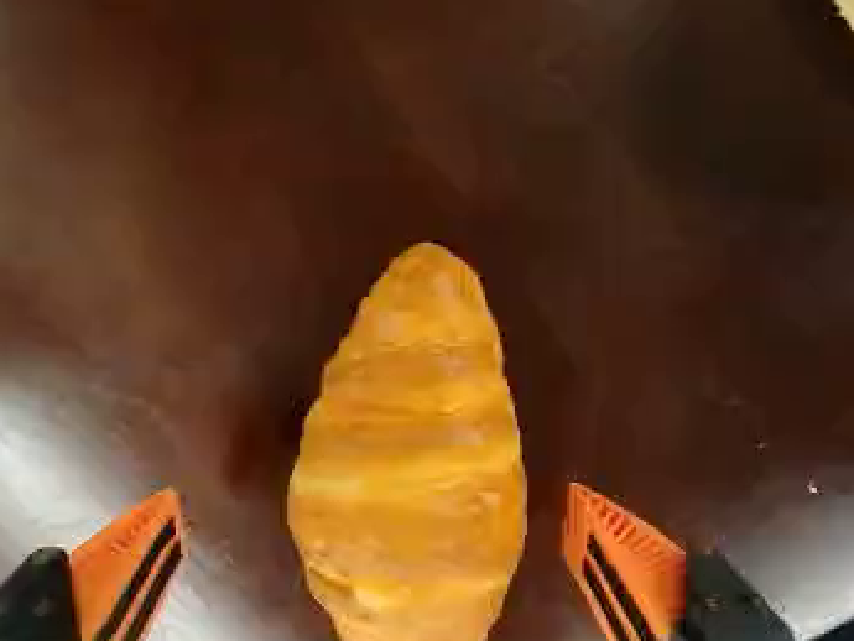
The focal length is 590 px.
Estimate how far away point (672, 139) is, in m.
0.161
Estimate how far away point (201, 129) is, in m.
0.169
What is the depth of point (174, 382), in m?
0.191
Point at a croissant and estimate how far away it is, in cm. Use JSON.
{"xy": [407, 488], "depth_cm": 14.9}
